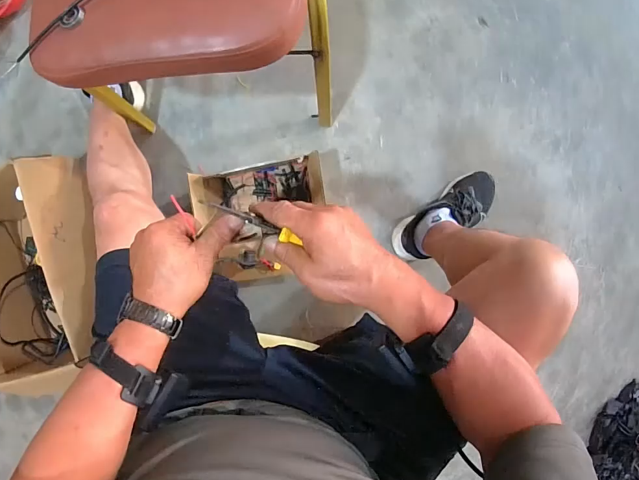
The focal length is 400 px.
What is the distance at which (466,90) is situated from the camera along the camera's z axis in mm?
812

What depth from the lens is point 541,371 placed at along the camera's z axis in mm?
887

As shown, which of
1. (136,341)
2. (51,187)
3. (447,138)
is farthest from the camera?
(447,138)

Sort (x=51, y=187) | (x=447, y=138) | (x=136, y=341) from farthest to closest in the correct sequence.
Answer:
(x=447, y=138) > (x=51, y=187) > (x=136, y=341)

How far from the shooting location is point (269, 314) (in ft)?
2.84

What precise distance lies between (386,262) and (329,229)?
5.9 cm

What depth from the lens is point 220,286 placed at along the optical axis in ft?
1.97

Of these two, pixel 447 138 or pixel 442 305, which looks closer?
pixel 442 305

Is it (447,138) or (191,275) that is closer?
(191,275)

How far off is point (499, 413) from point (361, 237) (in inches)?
7.86

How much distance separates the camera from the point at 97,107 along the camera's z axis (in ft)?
2.21

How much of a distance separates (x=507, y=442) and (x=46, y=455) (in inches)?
15.58

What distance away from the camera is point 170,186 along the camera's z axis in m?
0.84

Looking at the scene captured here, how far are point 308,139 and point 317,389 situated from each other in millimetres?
555

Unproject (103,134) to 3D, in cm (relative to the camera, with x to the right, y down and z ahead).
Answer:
(-39.6, -20.7, 65.4)

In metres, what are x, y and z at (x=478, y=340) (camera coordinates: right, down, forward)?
(0.147, 0.085, 0.332)

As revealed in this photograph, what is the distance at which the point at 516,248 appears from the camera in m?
0.40

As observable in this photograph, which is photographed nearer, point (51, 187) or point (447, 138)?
point (51, 187)

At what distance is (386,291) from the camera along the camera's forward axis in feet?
1.11

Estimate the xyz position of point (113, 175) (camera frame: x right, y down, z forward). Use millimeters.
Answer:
(-345, -115, 607)

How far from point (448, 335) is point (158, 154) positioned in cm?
75.3

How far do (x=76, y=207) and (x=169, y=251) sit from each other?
0.46 meters

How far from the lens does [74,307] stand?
1.930 feet
